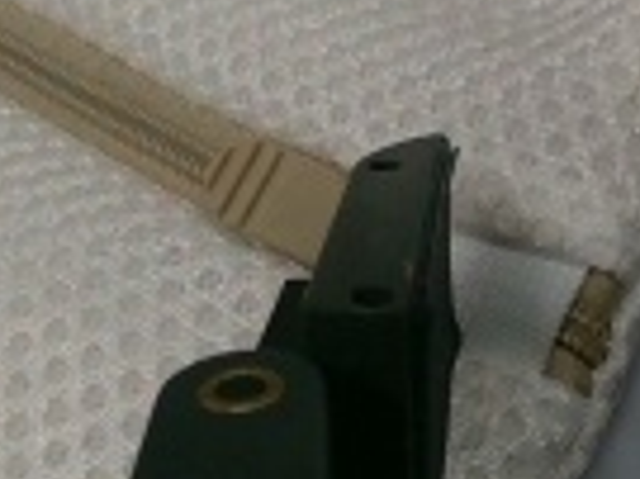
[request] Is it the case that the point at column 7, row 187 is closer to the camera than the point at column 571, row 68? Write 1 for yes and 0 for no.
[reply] 0
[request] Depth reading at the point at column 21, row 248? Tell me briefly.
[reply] 12.0 centimeters.
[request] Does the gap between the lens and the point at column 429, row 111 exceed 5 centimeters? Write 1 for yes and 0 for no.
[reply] 1
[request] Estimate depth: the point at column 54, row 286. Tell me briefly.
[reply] Depth: 11.5 centimeters.
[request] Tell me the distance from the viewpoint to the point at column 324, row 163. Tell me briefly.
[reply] 11.3 centimeters or so.
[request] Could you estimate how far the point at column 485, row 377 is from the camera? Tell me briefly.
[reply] Maybe 9.5 centimeters.
